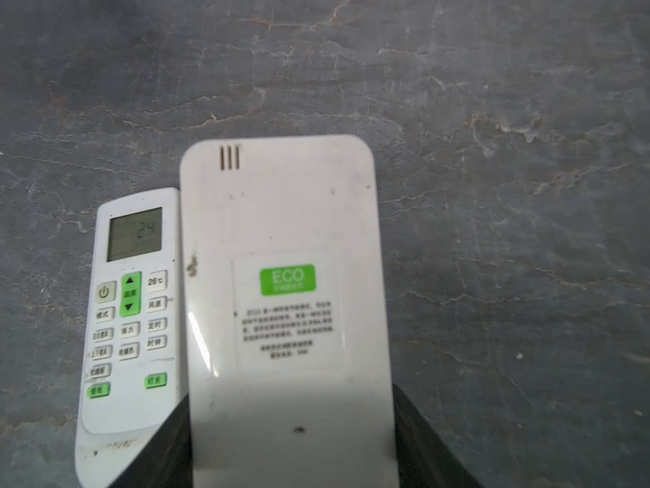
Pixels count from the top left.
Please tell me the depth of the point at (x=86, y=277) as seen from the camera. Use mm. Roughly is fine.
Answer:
161
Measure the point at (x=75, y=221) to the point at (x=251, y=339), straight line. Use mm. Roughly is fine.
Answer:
191
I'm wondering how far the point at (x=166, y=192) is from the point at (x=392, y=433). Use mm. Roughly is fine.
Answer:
162
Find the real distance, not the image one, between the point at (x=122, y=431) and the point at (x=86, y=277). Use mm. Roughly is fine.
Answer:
95
